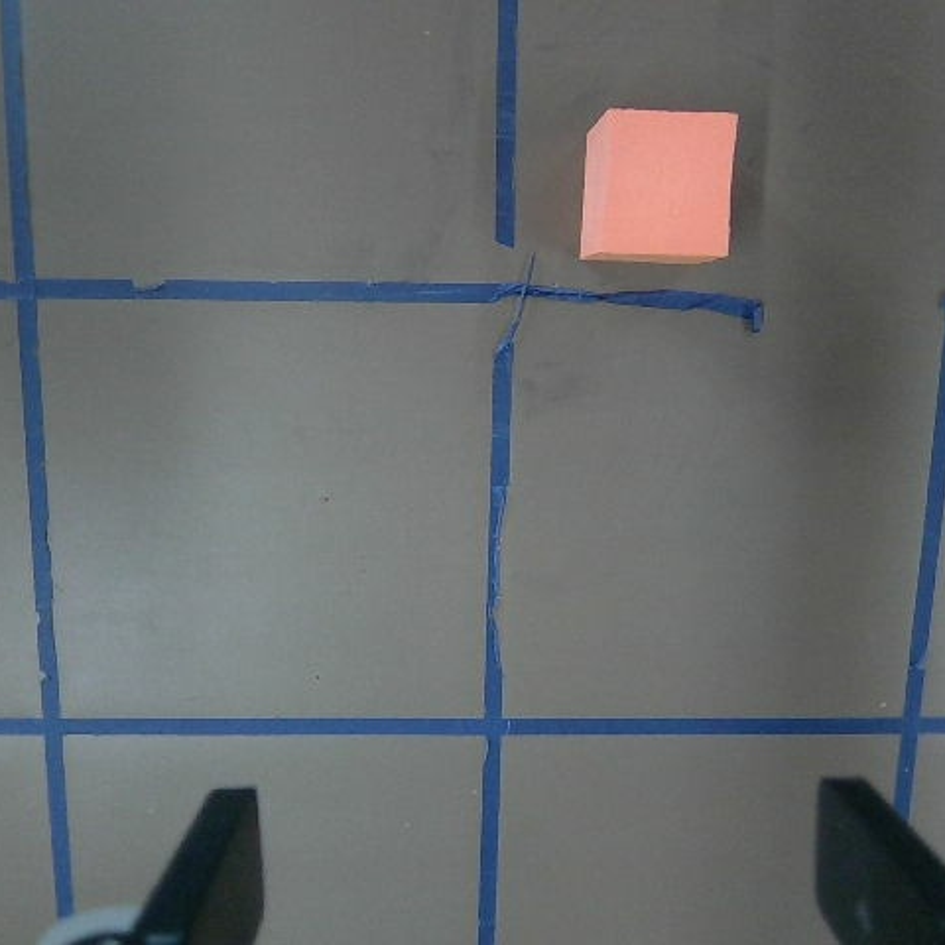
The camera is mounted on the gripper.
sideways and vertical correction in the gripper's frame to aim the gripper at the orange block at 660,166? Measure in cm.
7.1 right / 16.8 up
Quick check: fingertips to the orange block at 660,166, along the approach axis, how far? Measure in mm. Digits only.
260
